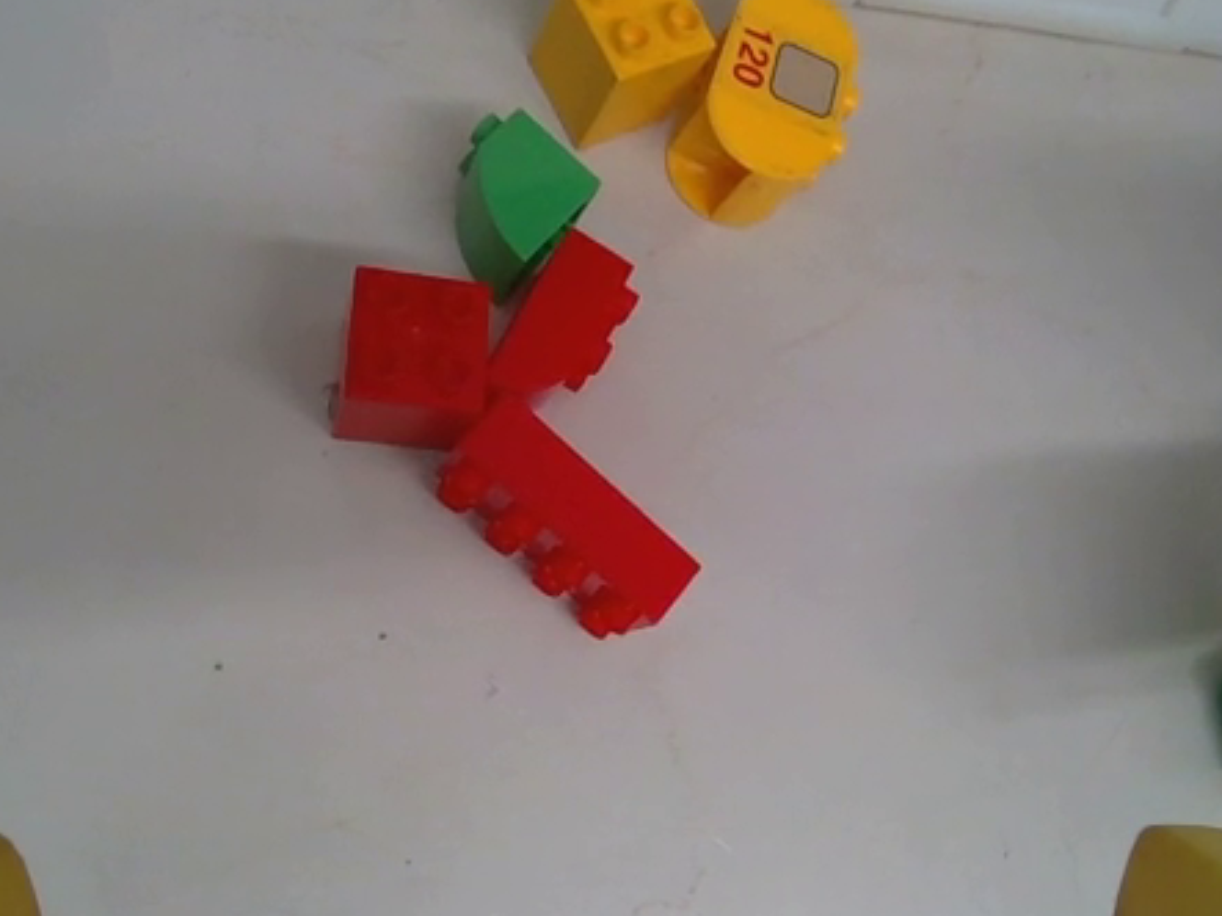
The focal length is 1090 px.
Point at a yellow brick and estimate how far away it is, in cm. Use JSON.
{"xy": [624, 42], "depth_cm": 27.4}
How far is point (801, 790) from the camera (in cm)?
28.9
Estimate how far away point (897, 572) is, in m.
0.310
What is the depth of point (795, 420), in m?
0.311
